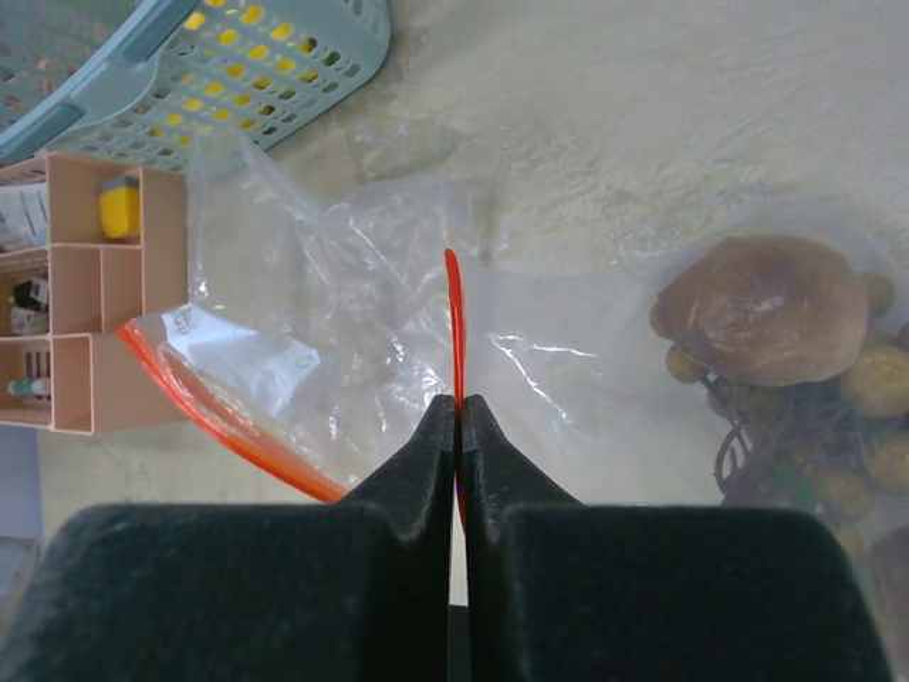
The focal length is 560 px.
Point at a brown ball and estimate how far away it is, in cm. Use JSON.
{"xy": [878, 287], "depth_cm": 27.2}
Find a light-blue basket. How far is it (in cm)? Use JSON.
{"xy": [111, 78], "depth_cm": 31.6}
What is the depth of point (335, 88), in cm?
41.3
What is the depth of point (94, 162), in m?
0.51
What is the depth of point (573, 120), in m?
0.35
